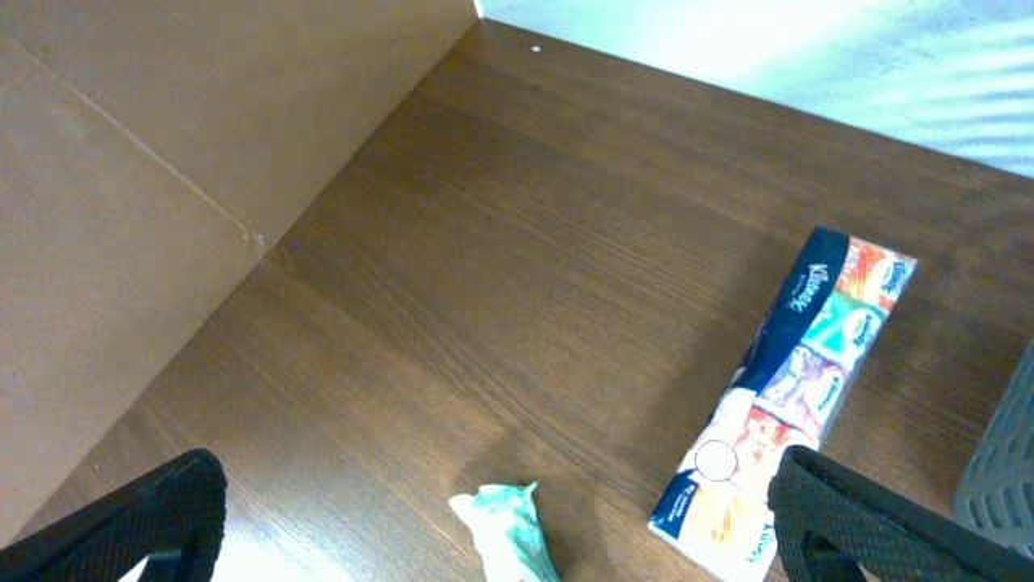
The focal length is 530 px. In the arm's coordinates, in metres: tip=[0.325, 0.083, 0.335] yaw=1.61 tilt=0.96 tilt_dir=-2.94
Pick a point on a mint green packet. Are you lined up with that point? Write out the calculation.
Mint green packet: at (496, 511)
Spot straight below the gripper: (613, 546)
Gap right in the picture: about -0.079 m
Gap up in the picture: about 0.021 m
Picture right, in the arm's axes = (cos(yaw), sin(yaw)) = (cos(1.61), sin(1.61)) = (-0.039, 0.999)
Picture up, in the arm's axes = (-sin(yaw), cos(yaw)) = (-0.999, -0.039)
Move = gap right * picture right + gap up * picture up = -0.079 * (-0.039, 0.999) + 0.021 * (-0.999, -0.039) = (-0.018, -0.080) m
New position = tip + move = (0.325, 0.083) + (-0.018, -0.080) = (0.307, 0.003) m
Length of the move = sqrt((-0.018)^2 + (-0.080)^2) = 0.082 m
Lined up (within 0.02 m)? 0.082 >= 0.02, so no
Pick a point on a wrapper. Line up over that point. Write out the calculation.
Wrapper: at (781, 403)
Spot straight below the gripper: (613, 546)
Gap right in the picture: about 0.122 m
Gap up in the picture: about 0.086 m
Picture right, in the arm's axes = (cos(yaw), sin(yaw)) = (cos(1.61), sin(1.61)) = (-0.039, 0.999)
Picture up, in the arm's axes = (-sin(yaw), cos(yaw)) = (-0.999, -0.039)
Move = gap right * picture right + gap up * picture up = 0.122 * (-0.039, 0.999) + 0.086 * (-0.999, -0.039) = (-0.091, 0.119) m
New position = tip + move = (0.325, 0.083) + (-0.091, 0.119) = (0.234, 0.202) m
Length of the move = sqrt((-0.091)^2 + 0.119^2) = 0.150 m
Lined up already (within 0.02 m)? 0.150 >= 0.02, so no
